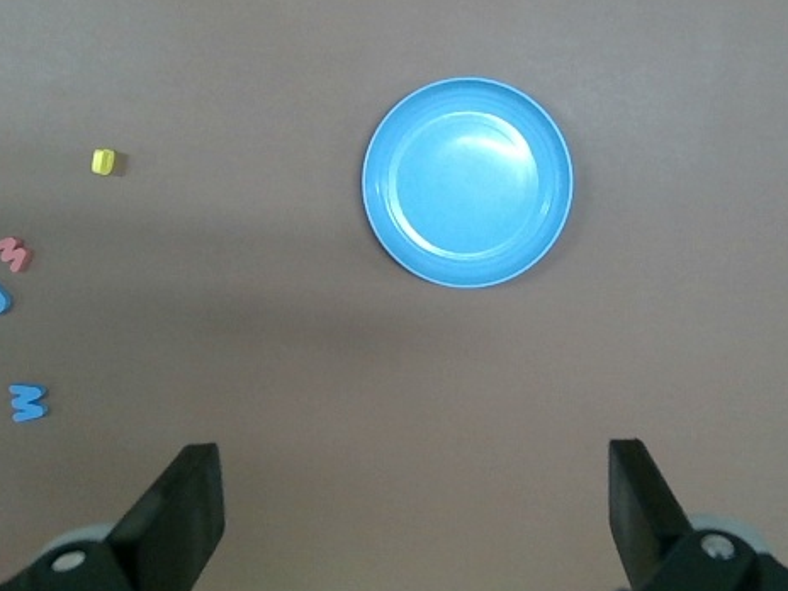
Width of the blue plate at 466,170 please.
A) 0.195 m
B) 0.116 m
A) 0.195 m
I want to know how far the blue plate at 466,170 is from the camera.
A) 0.285 m
B) 0.633 m
C) 0.425 m
B) 0.633 m
